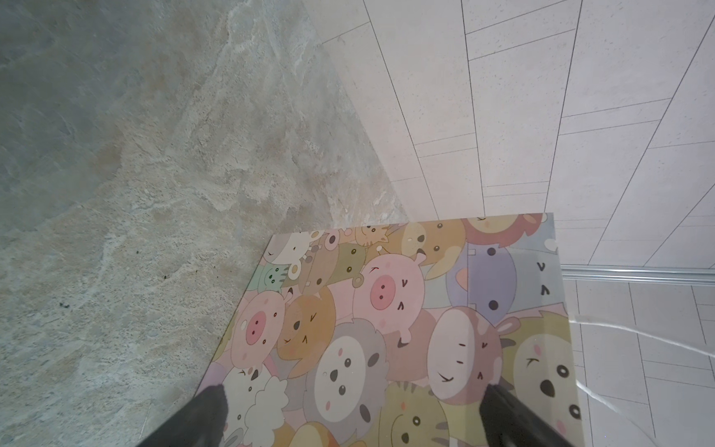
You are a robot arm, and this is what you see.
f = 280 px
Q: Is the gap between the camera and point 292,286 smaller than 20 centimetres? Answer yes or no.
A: no
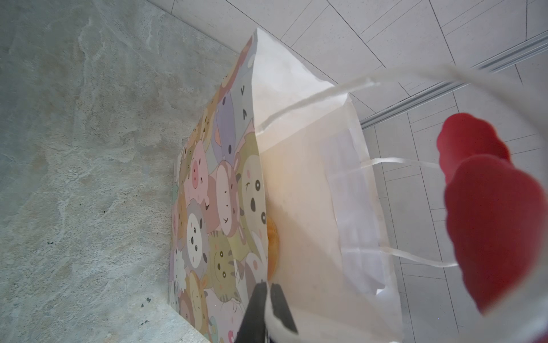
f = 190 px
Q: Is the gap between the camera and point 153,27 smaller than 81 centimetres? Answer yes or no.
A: yes
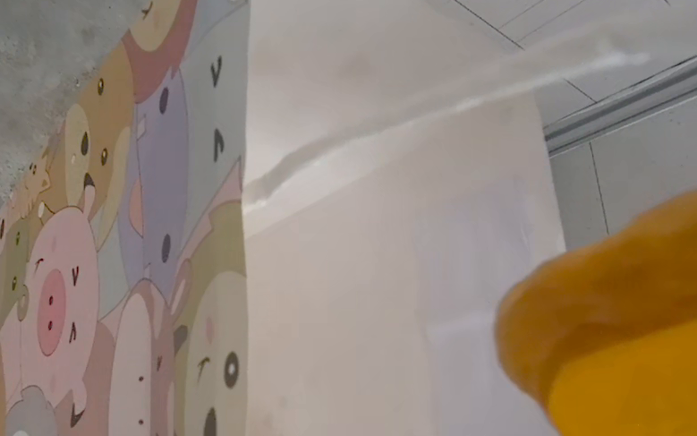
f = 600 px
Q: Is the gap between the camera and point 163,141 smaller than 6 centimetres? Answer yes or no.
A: no
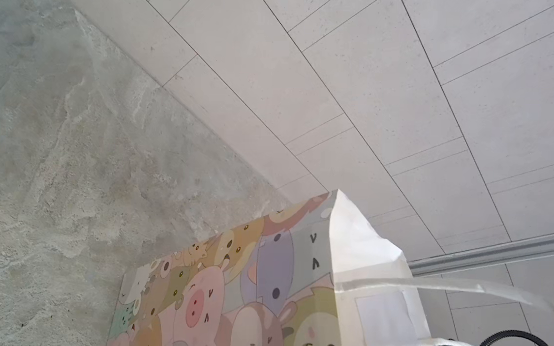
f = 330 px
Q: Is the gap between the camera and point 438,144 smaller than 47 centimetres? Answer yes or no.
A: no
